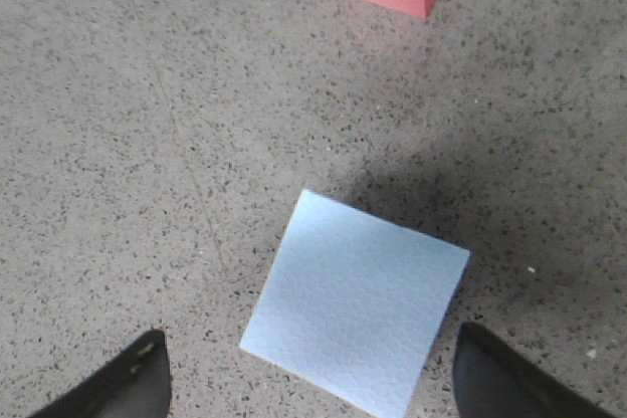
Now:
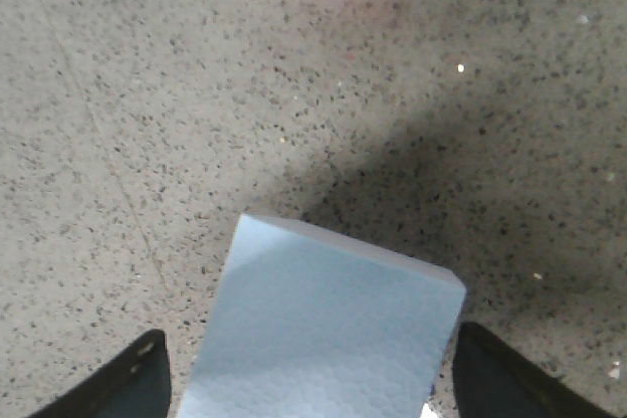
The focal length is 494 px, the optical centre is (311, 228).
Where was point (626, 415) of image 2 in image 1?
[600, 389]
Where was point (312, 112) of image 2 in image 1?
[354, 127]
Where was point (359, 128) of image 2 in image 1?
[391, 142]
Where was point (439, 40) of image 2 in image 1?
[460, 78]
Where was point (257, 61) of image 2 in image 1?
[313, 86]
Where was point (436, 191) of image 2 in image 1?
[451, 196]
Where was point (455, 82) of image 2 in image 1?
[472, 112]
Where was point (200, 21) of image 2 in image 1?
[270, 52]
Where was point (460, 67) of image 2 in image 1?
[476, 100]
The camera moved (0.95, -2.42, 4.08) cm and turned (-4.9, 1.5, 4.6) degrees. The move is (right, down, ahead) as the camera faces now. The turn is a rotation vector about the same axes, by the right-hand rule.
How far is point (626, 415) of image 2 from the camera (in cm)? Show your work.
Same point in image 1: (600, 389)
Lens distortion: small
Corrected for the turn = (600, 389) rotated by (4.9, -1.5, -4.6) degrees = (587, 319)
Shift in y = 319 − 415 = -96 px
Pixels from centre = 319 − 228 = 91 px
Depth = (focal length × move down − pixels from centre × move ahead) ÷ shift = (494 × (-2.42) − 91 × 4.08) ÷ (-96) = (-1195.48 − 371.28) ÷ (-96) = -1566.76 ÷ (-96) = 16.3 cm
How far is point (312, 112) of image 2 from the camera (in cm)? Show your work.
Same point in image 1: (354, 127)
Lens distortion: small
Corrected for the turn = (354, 127) rotated by (4.9, -1.5, -4.6) degrees = (332, 80)
Shift in y = 80 − 112 = -32 px
Pixels from centre = 80 − 228 = -148 px
Depth = (focal length × move down − pixels from centre × move ahead) ÷ shift = (494 × (-2.42) − (-148) × 4.08) ÷ (-32) = (-1195.48 − (-603.84)) ÷ (-32) = -591.64 ÷ (-32) = 18.5 cm
